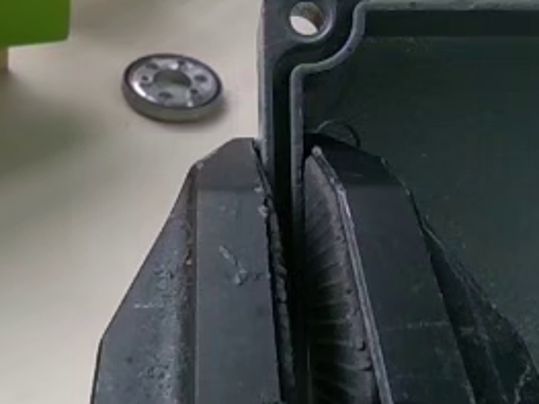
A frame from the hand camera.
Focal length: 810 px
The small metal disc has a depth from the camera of 39cm.
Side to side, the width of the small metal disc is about 5cm.
